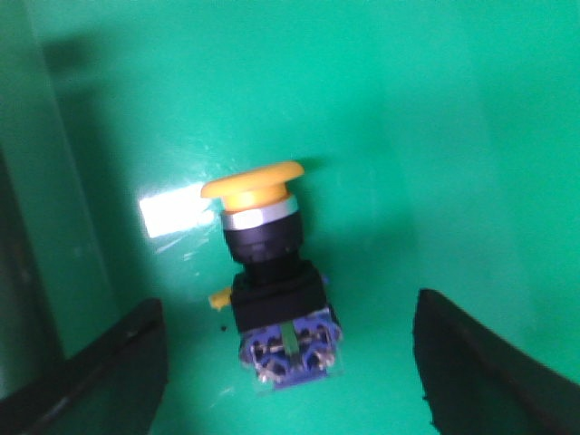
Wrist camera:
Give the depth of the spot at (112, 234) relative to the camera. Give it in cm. Roughly 17.7 cm.
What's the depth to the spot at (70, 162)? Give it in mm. Somewhere near 174 mm.
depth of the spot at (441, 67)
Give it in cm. Around 18.4 cm.
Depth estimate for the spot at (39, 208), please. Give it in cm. Somewhere near 13.9 cm.
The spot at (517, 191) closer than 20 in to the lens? Yes
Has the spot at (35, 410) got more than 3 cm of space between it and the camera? Yes
